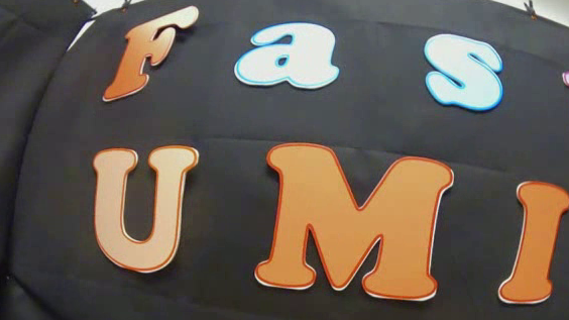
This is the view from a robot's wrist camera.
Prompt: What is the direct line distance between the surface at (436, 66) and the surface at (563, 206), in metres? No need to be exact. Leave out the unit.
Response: 0.48

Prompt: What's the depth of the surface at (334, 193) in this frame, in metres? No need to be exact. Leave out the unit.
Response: 0.65

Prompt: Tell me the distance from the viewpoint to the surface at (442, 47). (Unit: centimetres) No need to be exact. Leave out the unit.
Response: 71

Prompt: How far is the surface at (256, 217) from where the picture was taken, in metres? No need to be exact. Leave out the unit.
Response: 0.67

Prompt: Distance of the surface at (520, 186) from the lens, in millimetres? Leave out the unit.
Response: 578

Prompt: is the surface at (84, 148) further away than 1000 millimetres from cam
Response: No

